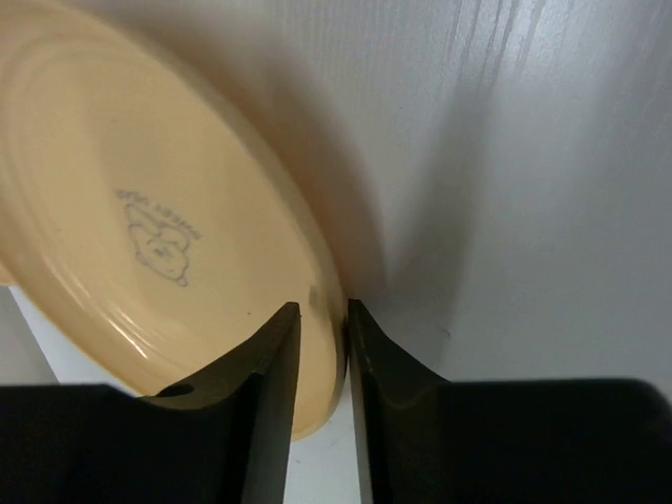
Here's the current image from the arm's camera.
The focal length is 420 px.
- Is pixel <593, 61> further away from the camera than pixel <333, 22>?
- No.
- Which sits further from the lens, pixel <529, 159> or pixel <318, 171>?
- Pixel <318, 171>.
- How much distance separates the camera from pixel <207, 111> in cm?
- Roughly 12.8 cm.
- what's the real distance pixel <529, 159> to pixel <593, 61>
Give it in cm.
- Roughly 2.4 cm.
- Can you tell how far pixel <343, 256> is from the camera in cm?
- Roughly 14.6 cm.
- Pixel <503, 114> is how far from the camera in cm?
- Roughly 9.9 cm.
